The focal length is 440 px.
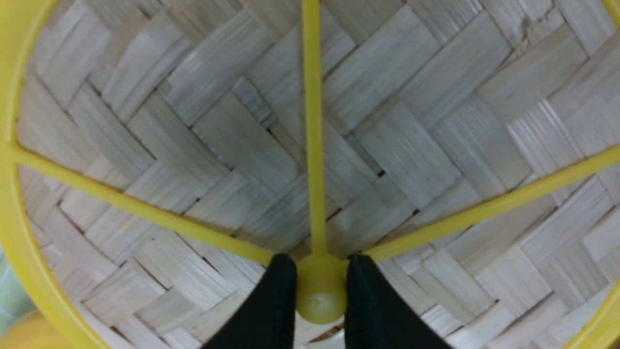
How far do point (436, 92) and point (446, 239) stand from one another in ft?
0.15

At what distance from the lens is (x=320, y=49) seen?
11.6 centimetres

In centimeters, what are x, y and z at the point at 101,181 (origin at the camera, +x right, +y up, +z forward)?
(-6.3, 0.0, 13.2)

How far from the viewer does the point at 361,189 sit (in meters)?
0.13

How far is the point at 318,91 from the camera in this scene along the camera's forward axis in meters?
0.12

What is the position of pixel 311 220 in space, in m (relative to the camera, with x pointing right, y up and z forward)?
(0.000, -0.012, 0.129)

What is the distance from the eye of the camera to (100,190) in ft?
0.43

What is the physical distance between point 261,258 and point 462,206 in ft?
0.21

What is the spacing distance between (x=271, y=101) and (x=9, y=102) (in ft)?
0.24

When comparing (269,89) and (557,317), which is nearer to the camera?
(269,89)

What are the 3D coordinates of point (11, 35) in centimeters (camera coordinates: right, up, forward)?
(-7.8, 3.8, 11.4)

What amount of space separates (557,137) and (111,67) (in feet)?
0.41

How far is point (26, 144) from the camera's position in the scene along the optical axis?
0.428ft

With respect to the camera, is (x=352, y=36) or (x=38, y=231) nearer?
(x=352, y=36)

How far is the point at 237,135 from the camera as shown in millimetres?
126

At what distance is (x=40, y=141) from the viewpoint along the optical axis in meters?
0.13

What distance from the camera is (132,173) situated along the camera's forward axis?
12.9cm

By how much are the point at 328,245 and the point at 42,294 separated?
9.6cm

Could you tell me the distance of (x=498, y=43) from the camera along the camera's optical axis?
11.7cm

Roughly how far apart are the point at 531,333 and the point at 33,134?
0.17m

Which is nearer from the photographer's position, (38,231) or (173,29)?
(173,29)
